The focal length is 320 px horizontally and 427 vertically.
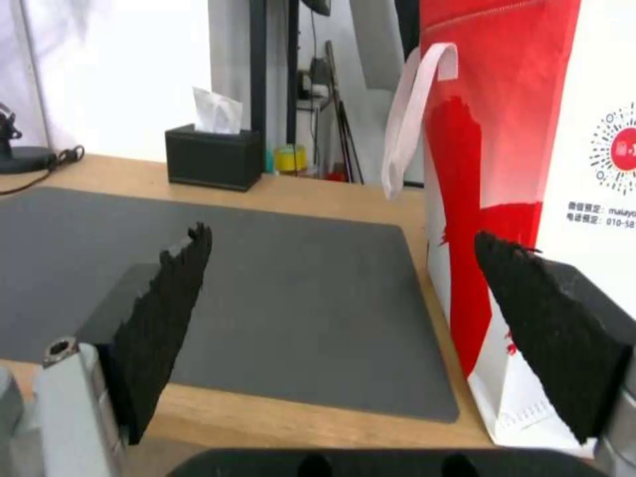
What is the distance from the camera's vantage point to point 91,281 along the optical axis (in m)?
0.438

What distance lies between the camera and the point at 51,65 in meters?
0.918

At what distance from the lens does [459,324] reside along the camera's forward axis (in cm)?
31.8

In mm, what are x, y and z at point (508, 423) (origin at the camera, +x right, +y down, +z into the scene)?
(163, 119, 277)

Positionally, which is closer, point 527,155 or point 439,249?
point 527,155

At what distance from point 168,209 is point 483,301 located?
1.921ft

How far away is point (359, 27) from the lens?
6.424ft

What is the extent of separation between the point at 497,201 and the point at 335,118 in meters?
2.784

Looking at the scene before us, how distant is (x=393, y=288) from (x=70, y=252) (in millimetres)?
494

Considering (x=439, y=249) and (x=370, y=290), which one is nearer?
(x=439, y=249)

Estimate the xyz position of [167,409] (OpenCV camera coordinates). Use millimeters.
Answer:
(-141, 118, 298)

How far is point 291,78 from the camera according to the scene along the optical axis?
1.458 m

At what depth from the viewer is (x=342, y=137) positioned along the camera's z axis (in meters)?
2.815

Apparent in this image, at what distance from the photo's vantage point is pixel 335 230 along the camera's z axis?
62.1 cm

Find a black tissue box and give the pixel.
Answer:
[213,158]

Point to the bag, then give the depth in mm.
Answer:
(529, 166), 238 mm

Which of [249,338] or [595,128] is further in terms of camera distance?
[249,338]

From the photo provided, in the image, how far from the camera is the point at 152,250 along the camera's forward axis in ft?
1.685

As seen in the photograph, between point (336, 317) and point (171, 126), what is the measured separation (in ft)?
2.425
